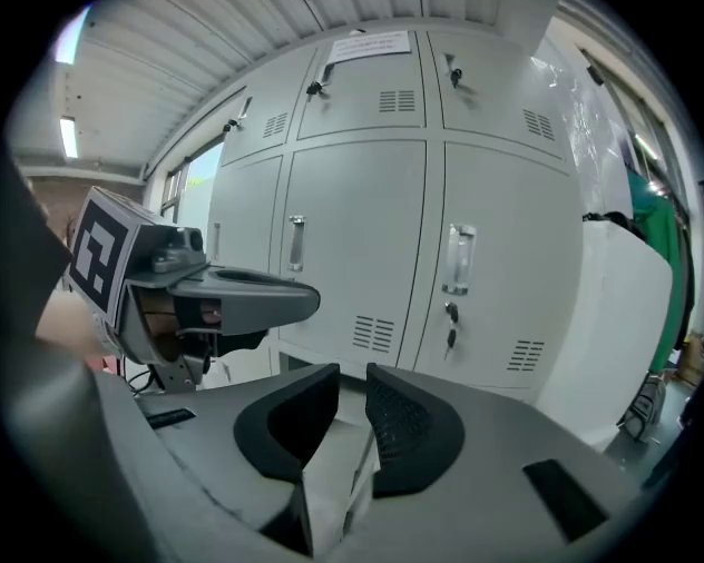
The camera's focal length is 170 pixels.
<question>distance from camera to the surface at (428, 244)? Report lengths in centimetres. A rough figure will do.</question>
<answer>about 24 cm</answer>
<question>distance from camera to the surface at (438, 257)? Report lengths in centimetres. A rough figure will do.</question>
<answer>about 24 cm</answer>
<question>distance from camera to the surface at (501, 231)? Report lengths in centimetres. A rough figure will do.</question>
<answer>about 20 cm</answer>
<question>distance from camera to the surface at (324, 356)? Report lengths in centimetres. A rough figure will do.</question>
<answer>about 32 cm</answer>
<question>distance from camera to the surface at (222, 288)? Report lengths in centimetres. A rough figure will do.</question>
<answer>about 9 cm</answer>
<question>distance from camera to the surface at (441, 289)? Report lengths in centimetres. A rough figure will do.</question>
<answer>about 25 cm</answer>
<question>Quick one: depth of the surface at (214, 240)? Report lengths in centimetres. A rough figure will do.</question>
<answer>about 40 cm</answer>
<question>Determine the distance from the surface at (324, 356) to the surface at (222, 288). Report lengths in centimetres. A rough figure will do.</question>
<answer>about 28 cm</answer>
